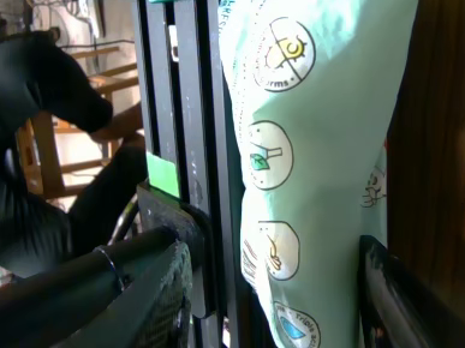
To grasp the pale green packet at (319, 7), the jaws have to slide right.
